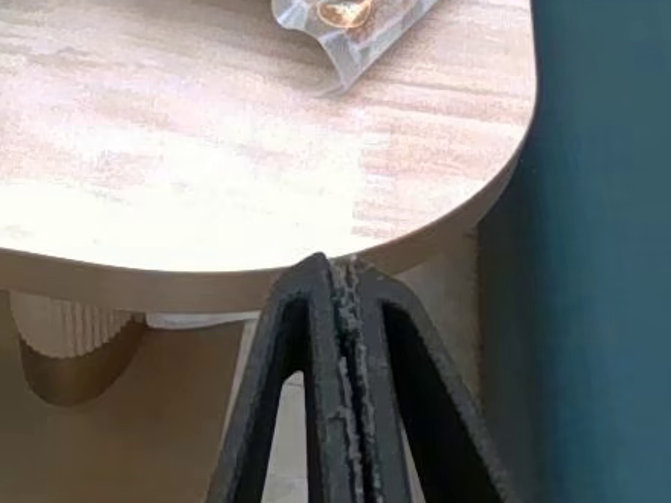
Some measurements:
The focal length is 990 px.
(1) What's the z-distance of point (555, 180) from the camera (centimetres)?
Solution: 88.6 centimetres
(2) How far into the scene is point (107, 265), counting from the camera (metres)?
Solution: 0.307 metres
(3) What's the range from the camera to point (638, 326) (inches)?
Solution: 30.0 inches
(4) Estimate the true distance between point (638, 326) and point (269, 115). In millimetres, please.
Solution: 477 millimetres
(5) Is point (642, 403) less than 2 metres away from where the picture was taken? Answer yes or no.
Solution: yes
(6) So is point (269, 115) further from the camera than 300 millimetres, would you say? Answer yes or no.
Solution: yes
